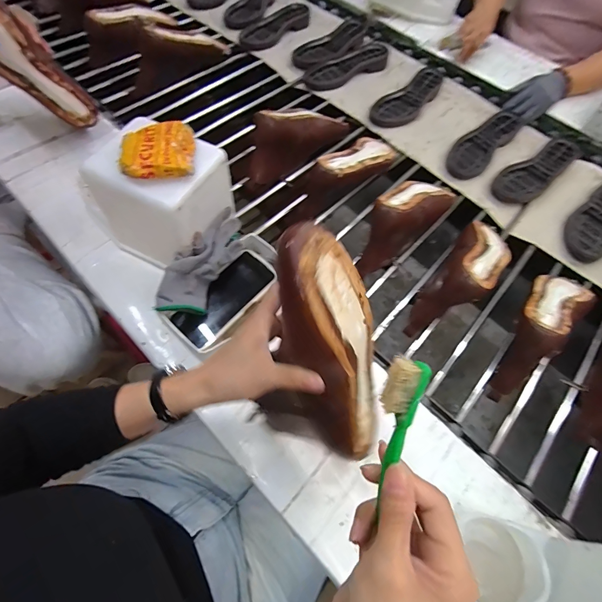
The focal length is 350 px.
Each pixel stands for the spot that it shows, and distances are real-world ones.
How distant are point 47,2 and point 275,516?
4.709 ft

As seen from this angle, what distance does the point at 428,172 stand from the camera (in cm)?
79.2

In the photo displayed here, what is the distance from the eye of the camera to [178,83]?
34.99 inches

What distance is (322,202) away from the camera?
2.317 feet

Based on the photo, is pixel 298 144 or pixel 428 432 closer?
pixel 428 432

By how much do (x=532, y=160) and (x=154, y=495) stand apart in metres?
0.990

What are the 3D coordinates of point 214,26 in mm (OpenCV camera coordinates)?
(-265, -841, 1077)

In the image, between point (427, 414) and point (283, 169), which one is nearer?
point (427, 414)

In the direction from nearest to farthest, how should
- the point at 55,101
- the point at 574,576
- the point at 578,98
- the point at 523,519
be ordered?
the point at 574,576 < the point at 523,519 < the point at 55,101 < the point at 578,98

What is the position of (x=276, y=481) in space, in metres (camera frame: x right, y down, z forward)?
(-0.030, 0.227, 0.442)

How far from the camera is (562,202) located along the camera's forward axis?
2.527 ft

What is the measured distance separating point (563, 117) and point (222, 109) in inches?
34.67

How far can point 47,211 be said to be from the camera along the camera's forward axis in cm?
60.3

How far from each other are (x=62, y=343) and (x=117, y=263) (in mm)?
152

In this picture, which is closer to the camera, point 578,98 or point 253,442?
point 253,442

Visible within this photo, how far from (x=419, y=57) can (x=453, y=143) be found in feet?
1.288

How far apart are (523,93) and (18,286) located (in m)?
1.191

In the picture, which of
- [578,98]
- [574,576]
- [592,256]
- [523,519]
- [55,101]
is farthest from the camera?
[578,98]

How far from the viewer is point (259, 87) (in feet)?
3.006

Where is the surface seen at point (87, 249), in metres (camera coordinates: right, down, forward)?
(-0.354, -0.086, 0.584)

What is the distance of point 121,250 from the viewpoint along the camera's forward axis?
0.580m

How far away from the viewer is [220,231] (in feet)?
1.754

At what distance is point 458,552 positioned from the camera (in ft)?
0.667
